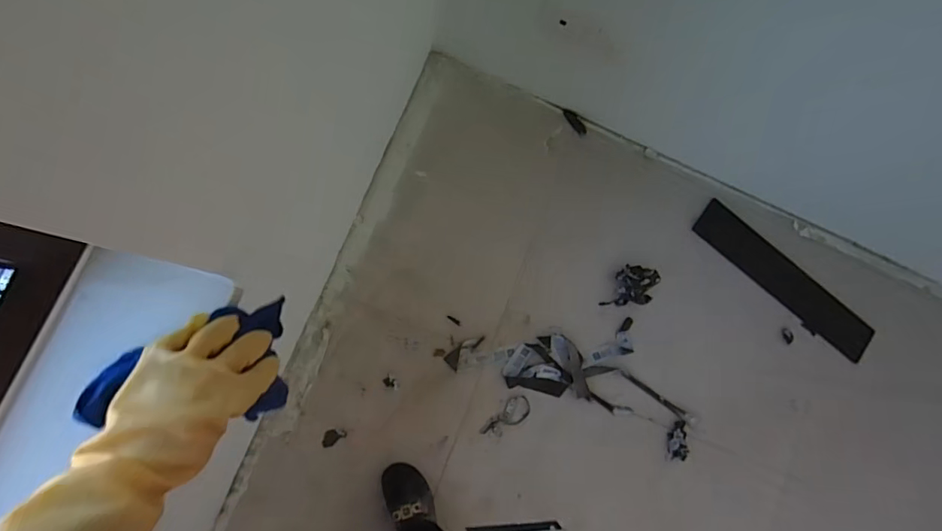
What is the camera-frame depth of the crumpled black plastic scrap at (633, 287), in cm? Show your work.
Opposite edges: (598, 304), (660, 276)
True size across the line of sight ≈ 15.2 cm
Size in the image = √((660 - 598)² + (304 - 276)²) = 68 px
Focal length ≈ 490 px
Distance from the camera = focal length × true size / size in the image = 490 × 15.2 / 68 = 109.5 cm
